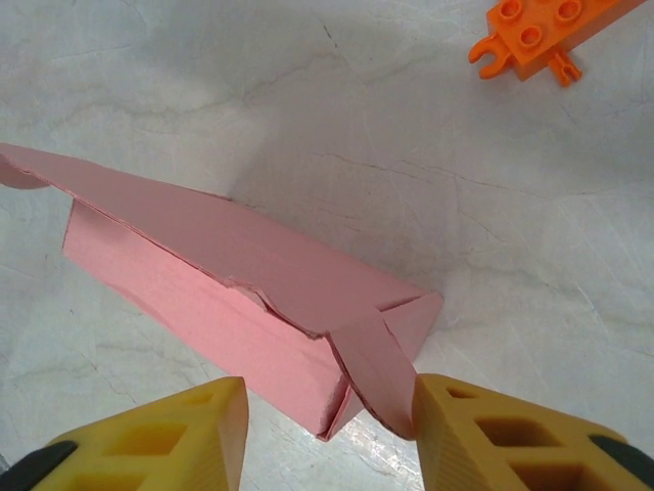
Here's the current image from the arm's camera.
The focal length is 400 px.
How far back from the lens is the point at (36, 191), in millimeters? The camera is 368 millimeters from the point at (36, 191).
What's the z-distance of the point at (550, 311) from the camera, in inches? It's roughly 7.3 inches from the lens.
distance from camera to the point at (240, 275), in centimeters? The depth is 10.6 centimeters.
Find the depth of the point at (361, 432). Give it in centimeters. Close to 22.5 centimeters.
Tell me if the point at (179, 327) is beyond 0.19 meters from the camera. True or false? False.
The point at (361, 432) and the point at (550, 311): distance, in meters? Straight line: 0.119 meters.
